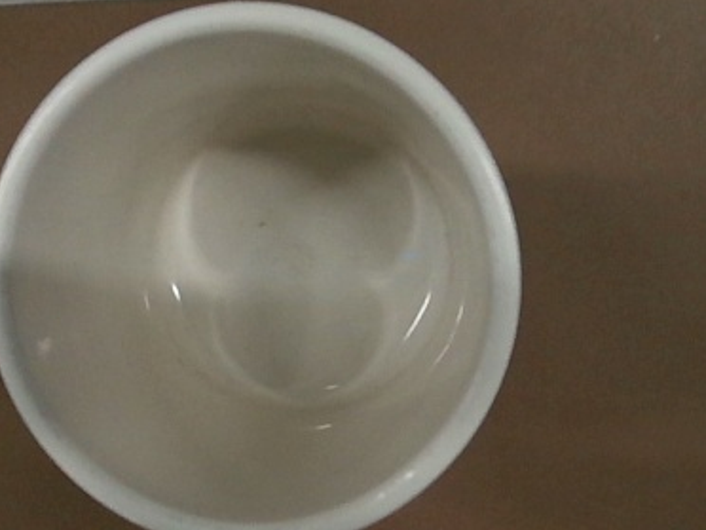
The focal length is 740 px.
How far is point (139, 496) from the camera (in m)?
0.14
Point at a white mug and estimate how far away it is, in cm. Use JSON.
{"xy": [251, 247], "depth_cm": 21.3}
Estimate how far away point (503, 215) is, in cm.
13.4
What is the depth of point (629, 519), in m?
0.27
